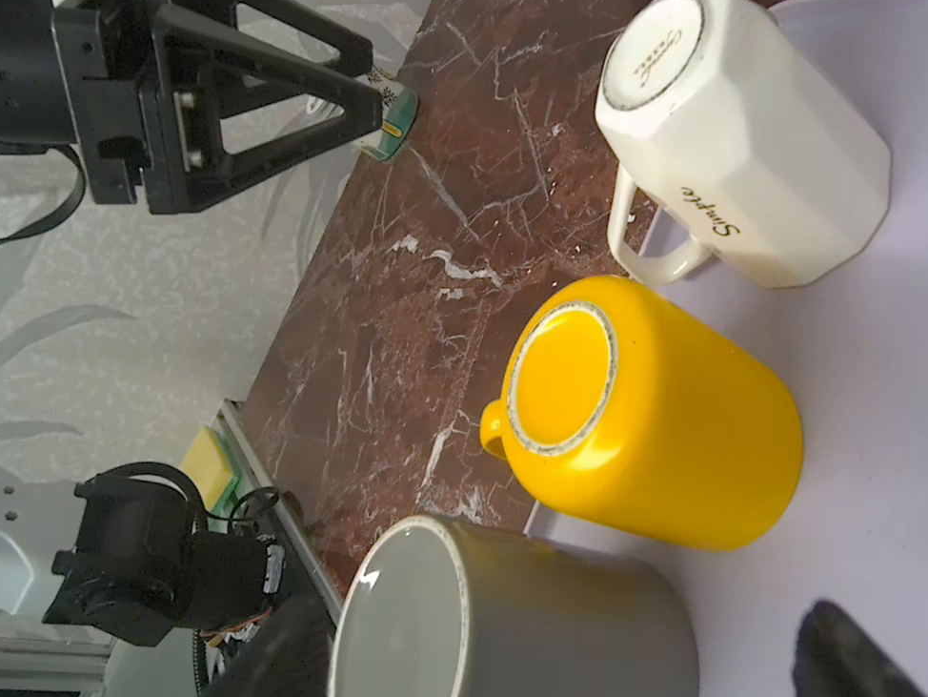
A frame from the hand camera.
**Question:** Which of the base-up grey mug @ (514, 682) or the yellow mug @ (641, 424) sits with a smaller gap to the image's lower border?
**Answer:** The base-up grey mug.

**Question:** After rotating the image 180 degrees, would the yellow mug @ (641, 424) be shown higher than the base-up grey mug @ (514, 682)?
**Answer:** No.

**Question:** If this photo were flipped left to right, which half would the yellow mug @ (641, 424) appear in, left or right?
**Answer:** Left.

